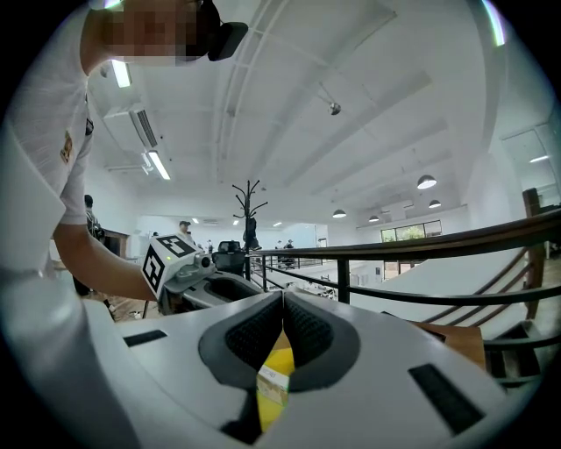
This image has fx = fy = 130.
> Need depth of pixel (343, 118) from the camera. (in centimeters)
274.0
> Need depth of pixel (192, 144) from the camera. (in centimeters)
305.3
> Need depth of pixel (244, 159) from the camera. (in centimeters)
425.7
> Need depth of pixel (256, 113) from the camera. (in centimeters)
260.3
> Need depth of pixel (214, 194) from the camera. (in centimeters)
526.7
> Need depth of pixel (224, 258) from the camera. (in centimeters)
223.4
